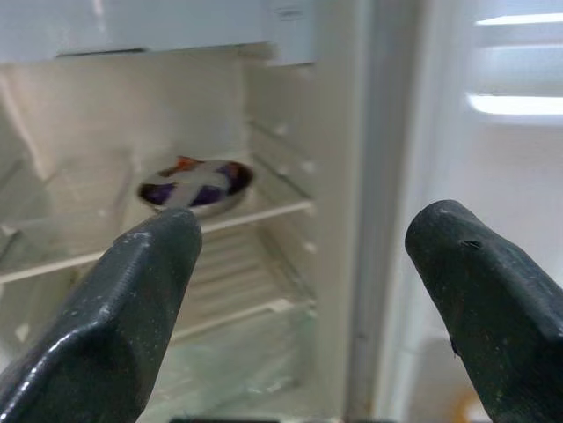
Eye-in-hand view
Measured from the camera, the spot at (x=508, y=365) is 6.5 centimeters away.
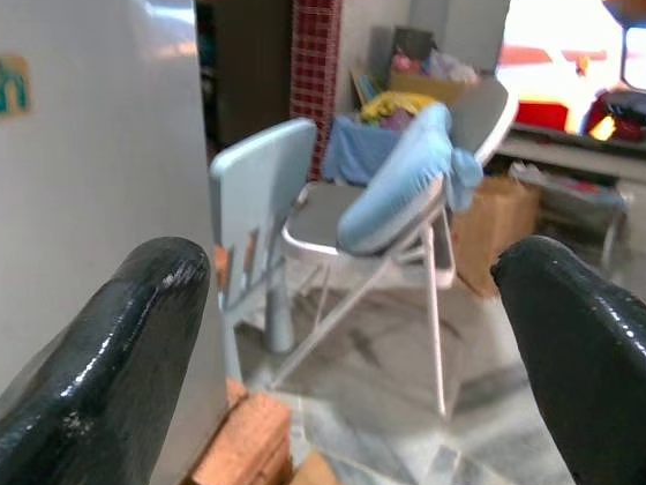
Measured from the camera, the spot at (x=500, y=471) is 95.7 centimeters away.
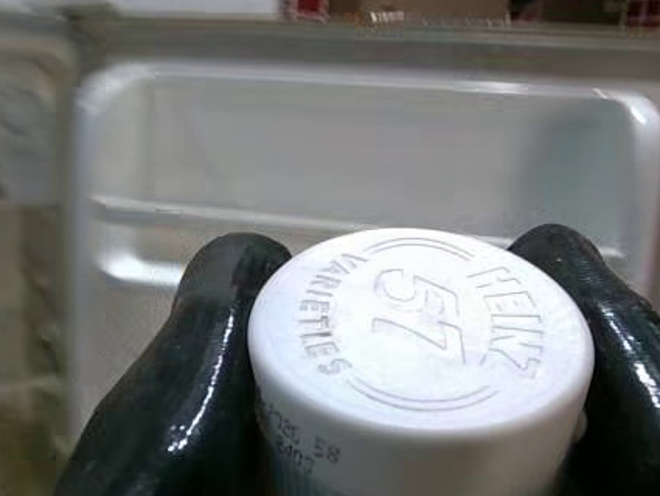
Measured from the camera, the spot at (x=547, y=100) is 37.7 centimeters away.
